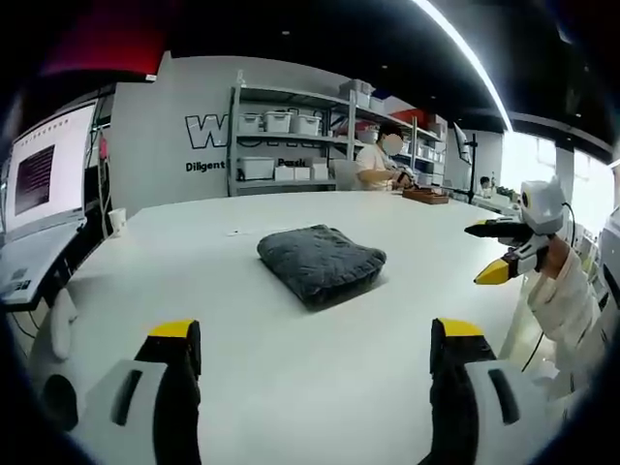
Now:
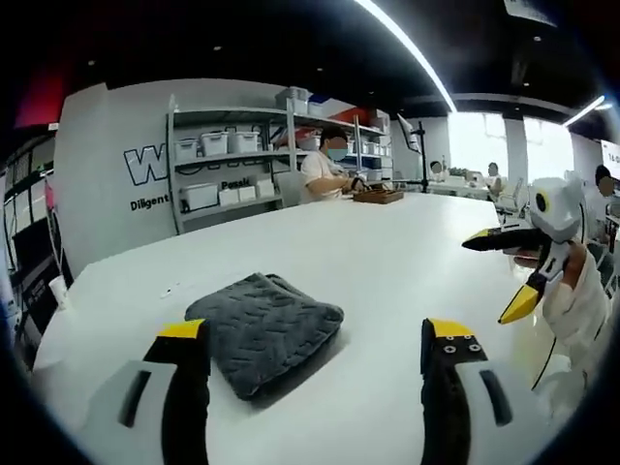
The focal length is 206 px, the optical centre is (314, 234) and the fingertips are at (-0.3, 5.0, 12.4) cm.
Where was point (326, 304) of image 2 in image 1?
[375, 249]
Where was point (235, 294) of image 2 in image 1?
[305, 233]
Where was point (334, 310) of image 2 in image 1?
[380, 253]
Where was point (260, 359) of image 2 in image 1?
[324, 270]
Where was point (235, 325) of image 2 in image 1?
[307, 249]
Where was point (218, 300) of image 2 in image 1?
[291, 235]
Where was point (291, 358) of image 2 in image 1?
[347, 275]
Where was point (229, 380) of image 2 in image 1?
[297, 281]
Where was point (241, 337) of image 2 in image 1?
[311, 256]
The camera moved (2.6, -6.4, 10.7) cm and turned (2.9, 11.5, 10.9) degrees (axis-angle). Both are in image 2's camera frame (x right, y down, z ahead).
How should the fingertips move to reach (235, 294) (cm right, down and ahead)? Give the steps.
Same point in image 1: (305, 233)
Lens distortion: too large to triangulate
Depth by eye ≈ 30.2 cm
Right of the camera ≈ -12.5 cm
Down from the camera ≈ 9.5 cm
Offset = (right, down, depth) - fingertips = (-12.5, 9.5, 30.2) - (-0.3, 5.0, 12.4) = (-12.2, 4.5, 17.8) cm
If I closed now, would that point be between the fingertips? no
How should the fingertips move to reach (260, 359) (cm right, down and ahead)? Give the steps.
Same point in image 1: (324, 270)
Lens distortion: too large to triangulate
Depth by eye ≈ 18.2 cm
Right of the camera ≈ -5.7 cm
Down from the camera ≈ 13.2 cm
Offset = (right, down, depth) - fingertips = (-5.7, 13.2, 18.2) - (-0.3, 5.0, 12.4) = (-5.4, 8.2, 5.8) cm
If I closed now, would that point be between the fingertips? no
